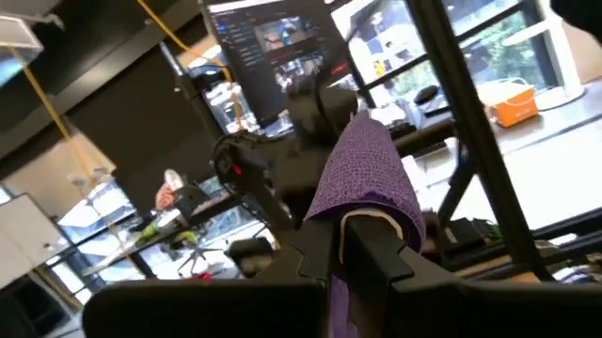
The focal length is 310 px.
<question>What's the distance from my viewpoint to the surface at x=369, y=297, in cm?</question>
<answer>7 centimeters</answer>
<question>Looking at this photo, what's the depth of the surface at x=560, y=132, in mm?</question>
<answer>2080 millimeters</answer>
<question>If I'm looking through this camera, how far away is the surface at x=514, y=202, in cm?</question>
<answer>46 centimeters</answer>
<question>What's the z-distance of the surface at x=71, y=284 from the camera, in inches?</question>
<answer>149 inches</answer>
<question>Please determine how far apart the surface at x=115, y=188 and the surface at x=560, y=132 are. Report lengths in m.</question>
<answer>4.20 meters</answer>
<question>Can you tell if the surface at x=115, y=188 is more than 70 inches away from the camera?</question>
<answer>yes</answer>
